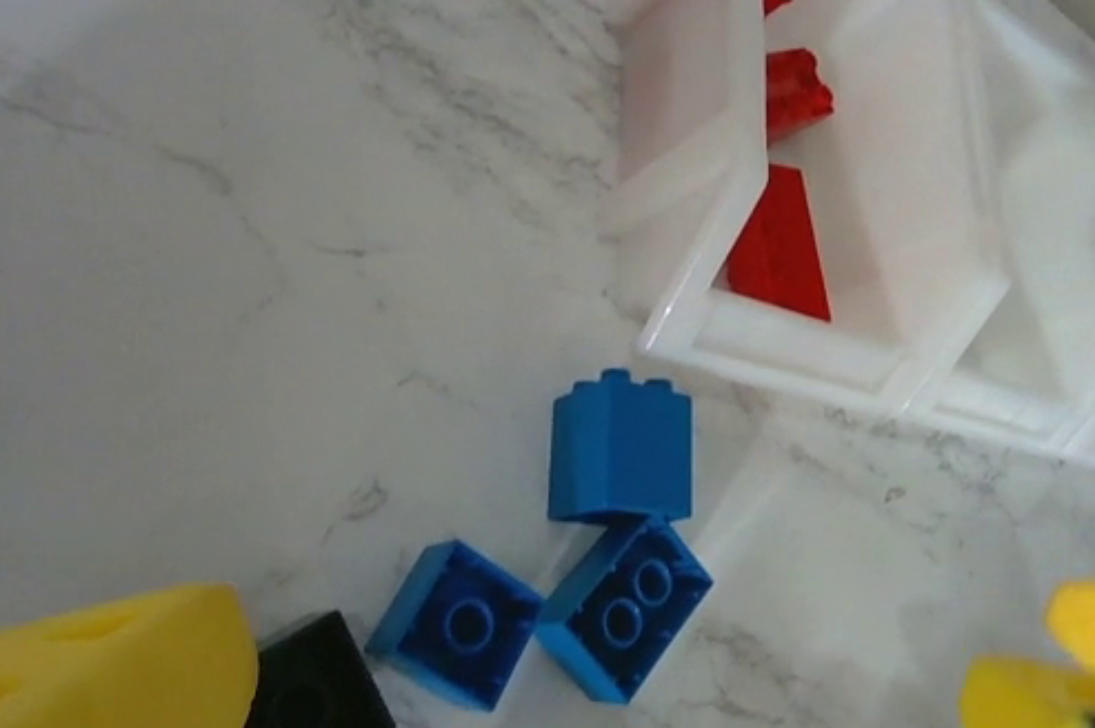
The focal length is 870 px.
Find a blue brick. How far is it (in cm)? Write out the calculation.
Pixel: (456, 624)
Endpoints: (400, 588), (518, 659)
Apparent span = √((518 − 400)² + (659 − 588)²) = 138 px
Actual span ≈ 3.5 cm
Depth = focal length × actual span / apparent span = 870 × 3.5 / 138 = 22.1 cm
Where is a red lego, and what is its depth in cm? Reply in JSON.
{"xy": [774, 267], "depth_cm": 32.2}
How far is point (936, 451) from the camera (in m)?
0.398
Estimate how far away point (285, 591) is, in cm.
21.4
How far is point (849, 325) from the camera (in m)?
0.345
